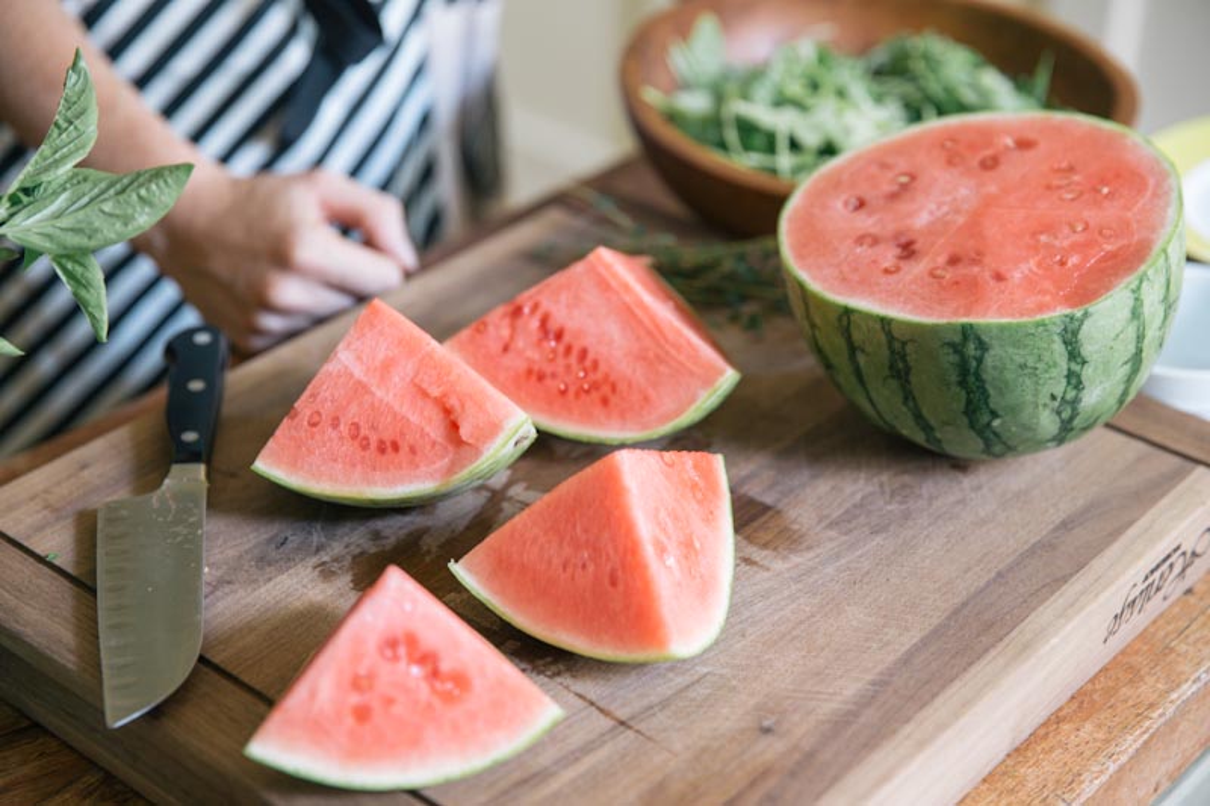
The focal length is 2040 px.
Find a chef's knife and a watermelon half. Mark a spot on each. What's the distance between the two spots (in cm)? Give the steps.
Chef's knife: pixel (161, 545), depth ≈ 107.9 cm
Watermelon half: pixel (988, 275), depth ≈ 106.4 cm
Difference across the image ≈ 45.7 cm
Depth difference = 107.9 − 106.4 = 1.5 cm
Straight-line distance = √(difference across the image² + depth difference²) = √(45.7² + 1.5²) = 45.7 cm
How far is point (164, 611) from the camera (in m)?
1.03
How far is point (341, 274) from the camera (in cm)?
129.0
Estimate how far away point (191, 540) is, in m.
1.08
